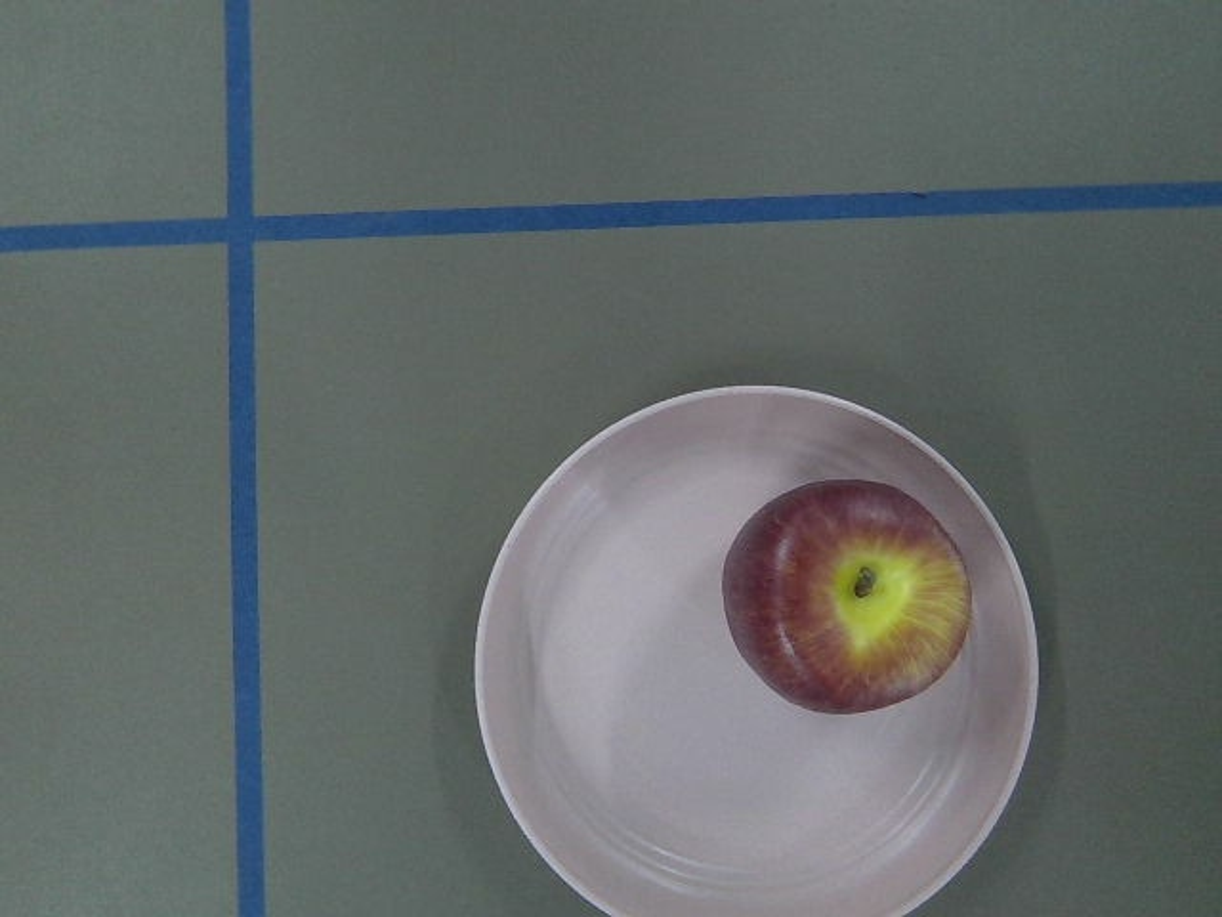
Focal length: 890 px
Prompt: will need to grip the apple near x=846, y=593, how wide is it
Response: 7.6 centimeters

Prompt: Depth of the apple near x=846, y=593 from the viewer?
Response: 27.3 centimeters

